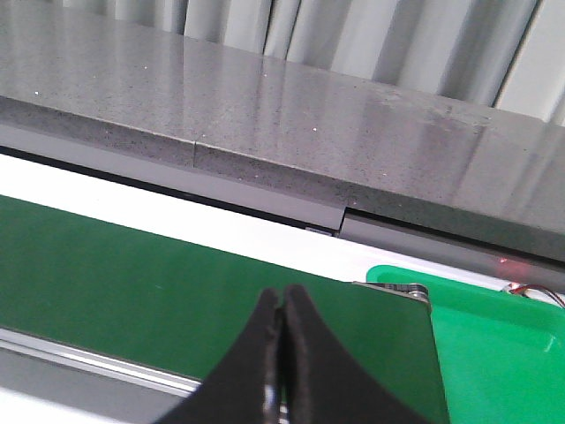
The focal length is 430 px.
Q: Which is closer: pixel 119,268, pixel 468,87? Use a full sentence.
A: Of the two, pixel 119,268 and pixel 468,87, the one nearest the camera is pixel 119,268.
Q: Estimate the distance from the camera to pixel 167,36. Use a full sentence.
A: The camera depth at pixel 167,36 is 107.3 cm.
Q: Is the camera more than 120 cm away from pixel 163,169? True or false?
A: false
Q: the depth at pixel 413,98? Use a full sentence.
A: Along the camera's viewing axis, pixel 413,98 is 102.2 cm out.
Q: depth of pixel 118,168
Use a full sentence.
A: Pixel 118,168 has a depth from the camera of 63.1 cm.
Q: How far back from the lens is pixel 28,344? Use a full sentence.
A: Measured from the camera, pixel 28,344 is 31.8 cm away.
